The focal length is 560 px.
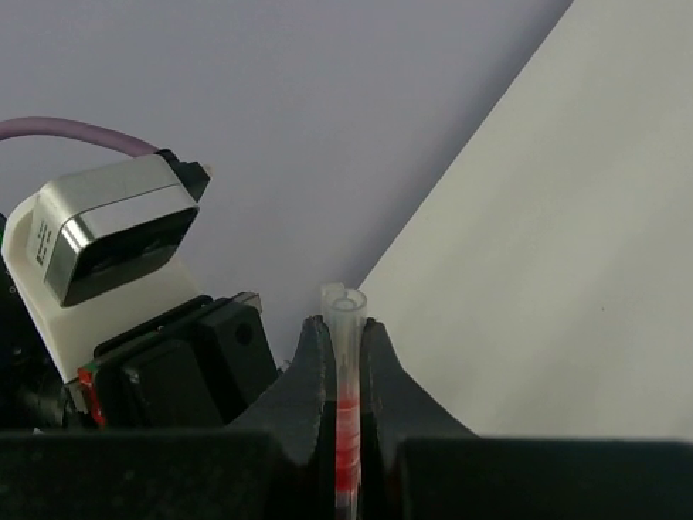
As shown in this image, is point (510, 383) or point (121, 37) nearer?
point (510, 383)

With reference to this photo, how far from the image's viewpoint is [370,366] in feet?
0.356

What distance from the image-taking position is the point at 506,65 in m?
0.732

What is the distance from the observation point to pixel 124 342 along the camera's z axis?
187 millimetres

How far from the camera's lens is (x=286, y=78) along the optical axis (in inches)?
24.43

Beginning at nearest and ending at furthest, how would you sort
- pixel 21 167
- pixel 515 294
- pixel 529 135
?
pixel 515 294 < pixel 21 167 < pixel 529 135

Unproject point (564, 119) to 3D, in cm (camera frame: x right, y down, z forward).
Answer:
(22.9, -14.7, 57.6)

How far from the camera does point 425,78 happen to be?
2.264 ft

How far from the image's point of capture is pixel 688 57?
0.500m

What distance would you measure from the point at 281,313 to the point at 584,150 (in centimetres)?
40.0

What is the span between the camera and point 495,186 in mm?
599

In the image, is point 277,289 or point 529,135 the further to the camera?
point 277,289

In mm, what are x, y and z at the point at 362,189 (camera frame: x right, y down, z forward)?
(20, -89, 700)

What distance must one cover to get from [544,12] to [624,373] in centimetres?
54.0

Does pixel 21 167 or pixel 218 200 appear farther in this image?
pixel 218 200

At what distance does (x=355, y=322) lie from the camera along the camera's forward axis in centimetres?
13.6

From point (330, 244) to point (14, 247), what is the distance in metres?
0.546

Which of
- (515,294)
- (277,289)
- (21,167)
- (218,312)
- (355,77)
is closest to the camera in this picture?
(218,312)

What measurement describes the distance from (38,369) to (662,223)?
432 millimetres

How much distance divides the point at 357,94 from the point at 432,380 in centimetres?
34.8

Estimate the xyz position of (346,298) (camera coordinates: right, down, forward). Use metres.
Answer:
(0.000, 0.010, 0.142)

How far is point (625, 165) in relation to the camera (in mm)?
487

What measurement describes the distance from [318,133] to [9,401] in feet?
1.584
